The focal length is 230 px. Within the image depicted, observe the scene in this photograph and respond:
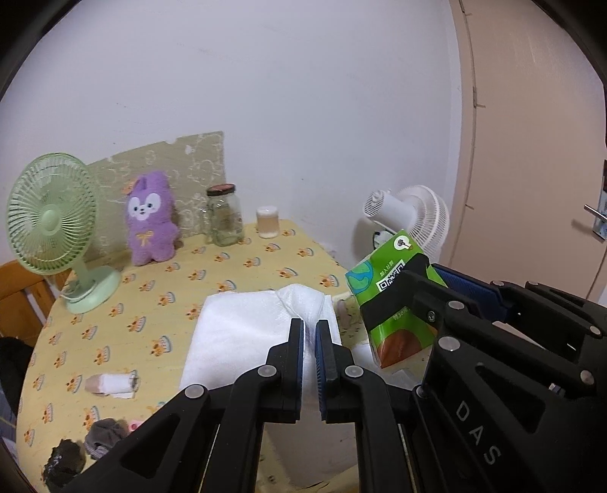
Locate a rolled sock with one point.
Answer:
(110,384)

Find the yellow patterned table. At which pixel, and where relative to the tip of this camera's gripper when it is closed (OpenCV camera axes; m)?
[159, 303], offset (-0.262, 0.036, 0.226)

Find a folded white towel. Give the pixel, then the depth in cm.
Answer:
(243, 334), 12.6 cm

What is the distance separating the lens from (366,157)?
0.724 meters

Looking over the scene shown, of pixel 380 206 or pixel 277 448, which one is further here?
pixel 380 206

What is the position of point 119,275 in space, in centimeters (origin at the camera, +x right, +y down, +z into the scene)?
(-44.2, 2.4, 42.3)

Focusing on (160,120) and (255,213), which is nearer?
(160,120)

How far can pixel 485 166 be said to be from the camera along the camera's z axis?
29.51 inches

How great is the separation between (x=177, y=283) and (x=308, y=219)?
18.21 inches

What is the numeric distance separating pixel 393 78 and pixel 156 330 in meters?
1.000

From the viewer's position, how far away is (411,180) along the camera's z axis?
85.7cm

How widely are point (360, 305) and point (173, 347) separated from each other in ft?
0.905

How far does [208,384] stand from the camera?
10.5 cm

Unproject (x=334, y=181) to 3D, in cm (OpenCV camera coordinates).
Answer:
(9.2, -27.0, 71.9)

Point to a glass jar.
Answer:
(224,216)

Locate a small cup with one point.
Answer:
(268, 222)

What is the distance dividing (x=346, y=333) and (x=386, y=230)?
538mm

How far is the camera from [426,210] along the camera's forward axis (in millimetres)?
640

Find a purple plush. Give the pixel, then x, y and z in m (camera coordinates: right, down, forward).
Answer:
(150,224), at (-0.355, -0.092, 0.442)

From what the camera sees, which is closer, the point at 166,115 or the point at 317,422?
the point at 317,422

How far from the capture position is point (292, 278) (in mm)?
424

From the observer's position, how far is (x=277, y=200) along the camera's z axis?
0.668m

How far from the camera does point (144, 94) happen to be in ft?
1.169
